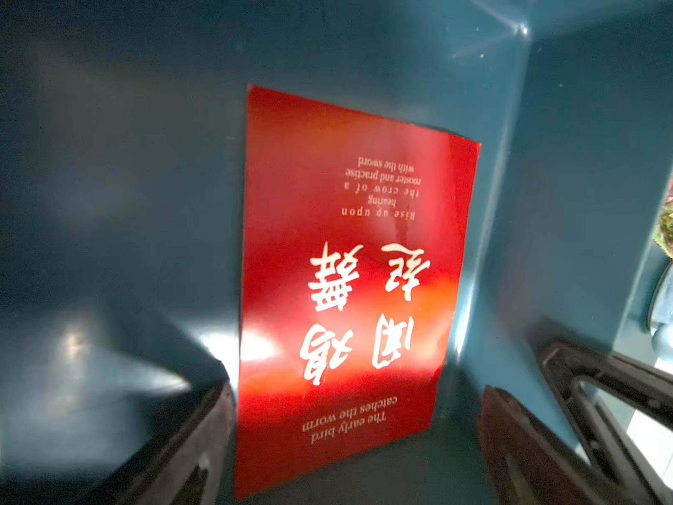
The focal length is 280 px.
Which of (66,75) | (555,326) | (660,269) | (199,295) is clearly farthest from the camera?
(660,269)

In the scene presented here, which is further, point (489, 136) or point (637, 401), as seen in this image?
point (489, 136)

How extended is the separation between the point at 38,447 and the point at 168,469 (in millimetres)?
42

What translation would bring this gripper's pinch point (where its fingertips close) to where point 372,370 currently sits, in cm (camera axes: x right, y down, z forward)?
(0.8, -0.1, 2.5)

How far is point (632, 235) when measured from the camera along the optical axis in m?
0.090

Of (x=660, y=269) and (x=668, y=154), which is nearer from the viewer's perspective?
(x=668, y=154)

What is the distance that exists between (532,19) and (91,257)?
16.8 cm

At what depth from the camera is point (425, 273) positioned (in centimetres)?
12.0

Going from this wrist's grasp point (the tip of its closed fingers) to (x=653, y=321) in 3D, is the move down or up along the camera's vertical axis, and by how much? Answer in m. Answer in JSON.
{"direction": "down", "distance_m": 0.023}

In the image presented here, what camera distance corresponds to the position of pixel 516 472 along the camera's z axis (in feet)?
0.255

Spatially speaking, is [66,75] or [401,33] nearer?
[66,75]

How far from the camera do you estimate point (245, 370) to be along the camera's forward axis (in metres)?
0.098

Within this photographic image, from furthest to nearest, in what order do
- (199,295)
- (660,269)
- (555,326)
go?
(660,269), (555,326), (199,295)

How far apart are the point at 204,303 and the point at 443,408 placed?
133 millimetres

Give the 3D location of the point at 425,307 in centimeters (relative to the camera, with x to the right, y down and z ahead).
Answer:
(4.0, 2.3, 12.5)

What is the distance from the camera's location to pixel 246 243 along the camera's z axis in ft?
0.289

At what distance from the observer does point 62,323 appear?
3.08 inches

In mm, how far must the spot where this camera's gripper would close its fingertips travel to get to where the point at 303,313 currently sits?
35

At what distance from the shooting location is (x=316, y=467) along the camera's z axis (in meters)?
0.122

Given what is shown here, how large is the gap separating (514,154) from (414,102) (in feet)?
0.186

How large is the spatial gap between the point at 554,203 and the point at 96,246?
153mm

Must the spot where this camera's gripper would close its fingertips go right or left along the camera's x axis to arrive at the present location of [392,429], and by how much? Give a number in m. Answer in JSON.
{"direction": "right", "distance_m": 0.020}

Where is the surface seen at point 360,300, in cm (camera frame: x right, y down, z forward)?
(1.0, 1.7, 10.9)

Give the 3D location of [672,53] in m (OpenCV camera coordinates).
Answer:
(0.103, -0.057, 0.077)

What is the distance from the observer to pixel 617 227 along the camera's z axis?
0.305ft

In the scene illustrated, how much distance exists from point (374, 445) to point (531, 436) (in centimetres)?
8.4

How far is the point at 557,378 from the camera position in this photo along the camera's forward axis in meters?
0.103
